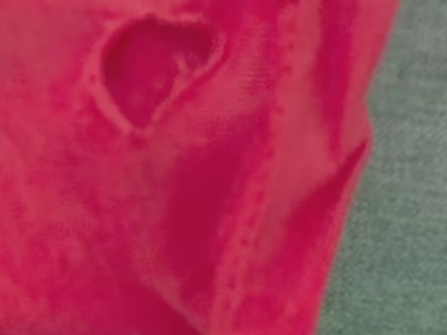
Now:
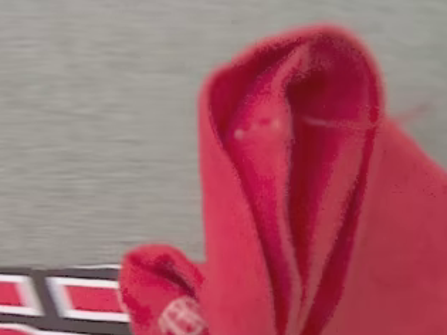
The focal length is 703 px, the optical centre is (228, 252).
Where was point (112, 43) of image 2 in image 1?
out of view
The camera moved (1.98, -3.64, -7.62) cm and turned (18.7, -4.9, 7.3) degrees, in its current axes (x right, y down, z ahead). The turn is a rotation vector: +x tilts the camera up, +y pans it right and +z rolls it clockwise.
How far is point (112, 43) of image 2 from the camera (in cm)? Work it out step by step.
Same point in image 1: out of view, so can't triangulate
Estimated depth ≈ 22.4 cm
